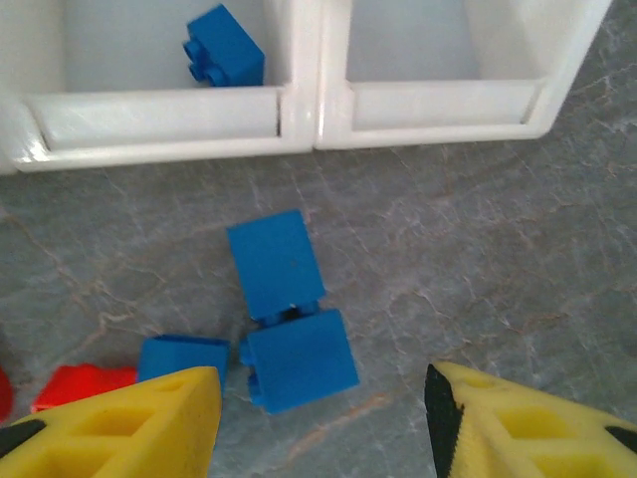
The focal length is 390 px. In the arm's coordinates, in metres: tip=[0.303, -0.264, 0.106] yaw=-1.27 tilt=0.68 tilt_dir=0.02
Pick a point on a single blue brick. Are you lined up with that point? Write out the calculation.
Single blue brick: pixel (226, 47)
Spot straight below the gripper: (286, 359)
Gap right in the picture ≈ -0.028 m
Gap up in the picture ≈ 0.130 m
Picture right, in the arm's axes = (cos(yaw), sin(yaw)) = (cos(-1.27), sin(-1.27)) = (0.296, -0.955)
Picture up, in the arm's axes = (-sin(yaw), cos(yaw)) = (0.955, 0.296)
Move = gap right * picture right + gap up * picture up = -0.028 * (0.296, -0.955) + 0.130 * (0.955, 0.296) = (0.116, 0.065) m
Target = tip + move = (0.303, -0.264) + (0.116, 0.065) = (0.419, -0.199) m
Distance to move = sqrt(0.116^2 + 0.065^2) = 0.133 m
Lined up (within 0.02 m)? 0.133 >= 0.02, so no
